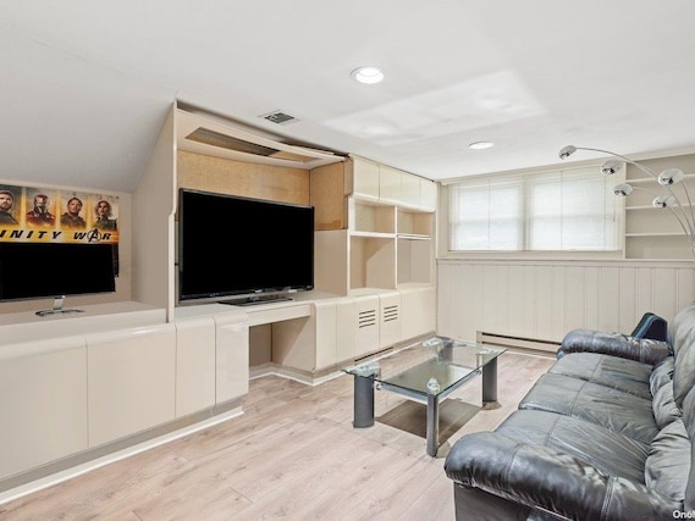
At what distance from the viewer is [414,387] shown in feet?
8.08

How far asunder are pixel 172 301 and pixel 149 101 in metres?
1.24

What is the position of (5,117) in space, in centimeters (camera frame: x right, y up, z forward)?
(-179, 75, 205)

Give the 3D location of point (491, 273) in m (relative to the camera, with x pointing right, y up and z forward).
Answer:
(1.76, -0.16, 4.72)

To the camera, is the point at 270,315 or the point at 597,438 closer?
the point at 597,438

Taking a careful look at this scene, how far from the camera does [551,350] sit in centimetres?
433

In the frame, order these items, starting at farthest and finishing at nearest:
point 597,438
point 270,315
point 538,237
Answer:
point 538,237 → point 270,315 → point 597,438

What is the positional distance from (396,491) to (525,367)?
8.42 feet

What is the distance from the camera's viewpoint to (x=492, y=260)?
4.72 meters

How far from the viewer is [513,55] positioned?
1941 mm

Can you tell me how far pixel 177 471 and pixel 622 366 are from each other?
2.72 metres

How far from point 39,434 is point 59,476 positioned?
11.7 inches

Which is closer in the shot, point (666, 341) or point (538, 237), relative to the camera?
point (666, 341)

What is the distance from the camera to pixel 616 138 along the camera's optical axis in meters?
3.29

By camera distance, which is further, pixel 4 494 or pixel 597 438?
pixel 4 494

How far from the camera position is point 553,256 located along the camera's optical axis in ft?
14.4

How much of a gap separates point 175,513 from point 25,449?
809mm

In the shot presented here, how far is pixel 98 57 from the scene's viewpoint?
6.46ft

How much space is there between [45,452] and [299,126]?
2555 millimetres

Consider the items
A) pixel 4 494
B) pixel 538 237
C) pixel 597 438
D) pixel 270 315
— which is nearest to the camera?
pixel 597 438

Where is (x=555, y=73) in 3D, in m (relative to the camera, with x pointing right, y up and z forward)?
(1.15, 1.03, 2.13)

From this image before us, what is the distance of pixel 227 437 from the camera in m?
2.52

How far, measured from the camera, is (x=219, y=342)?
2.69 m
